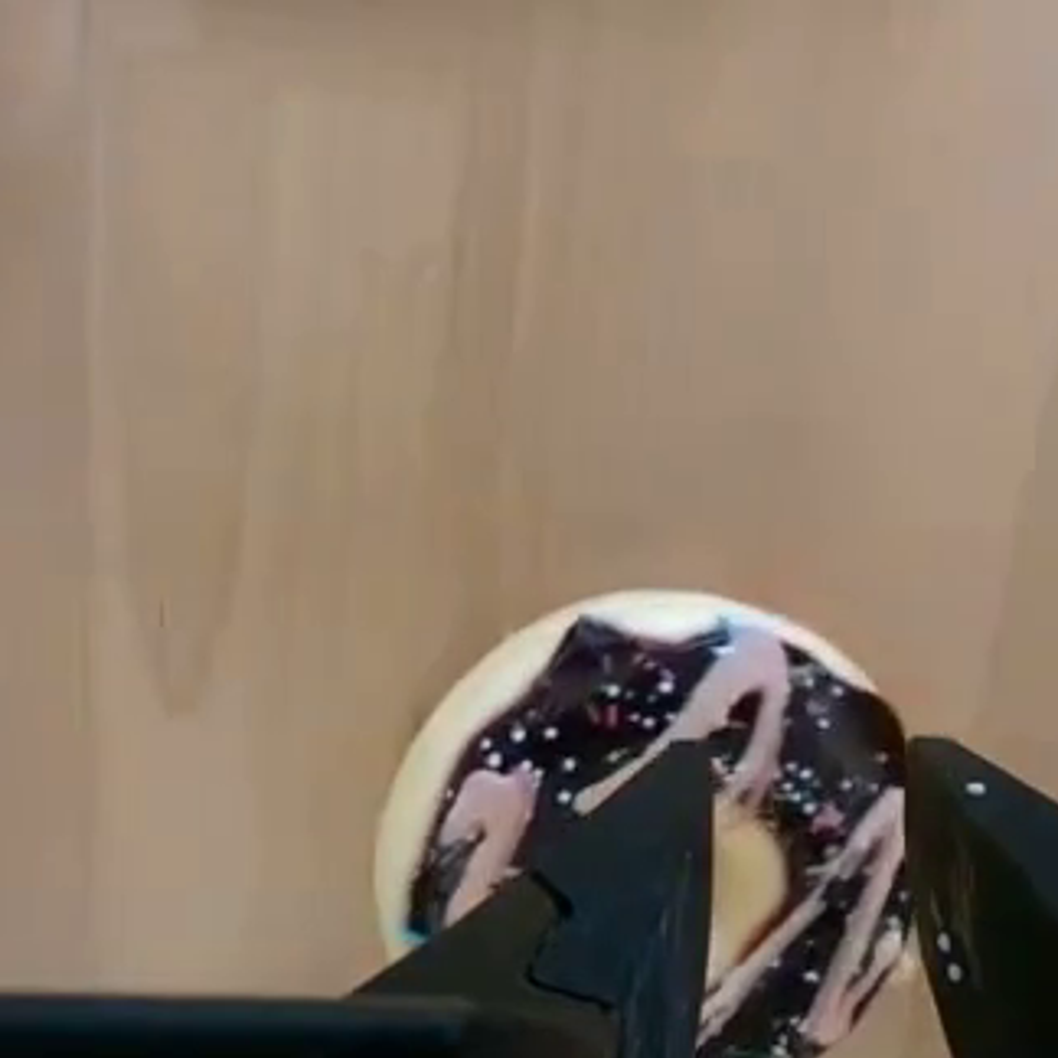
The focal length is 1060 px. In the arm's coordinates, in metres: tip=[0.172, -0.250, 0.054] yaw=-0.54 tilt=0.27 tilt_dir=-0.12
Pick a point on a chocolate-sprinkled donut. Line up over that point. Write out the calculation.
Chocolate-sprinkled donut: pixel (644, 693)
Going straight down, the gripper lands at: (672, 657)
Gap right in the image ≈ -0.004 m
Gap up in the image ≈ -0.005 m
Image right, in the arm's axes = (cos(yaw), sin(yaw)) = (cos(-0.54), sin(-0.54)) = (0.858, -0.514)
Image up, in the arm's axes = (-sin(yaw), cos(yaw)) = (0.514, 0.858)
Move = gap right × image right + gap up × image up = -0.004 × (0.858, -0.514) + (-0.005) × (0.514, 0.858) = (-0.006, -0.002) m
Goal = tip + move = (0.172, -0.250) + (-0.006, -0.002) = (0.166, -0.252) m
Length of the move = √((-0.006)² + (-0.002)²) = 0.006 m
Lined up before the move (within 0.02 m)? 0.006 < 0.02, so yes
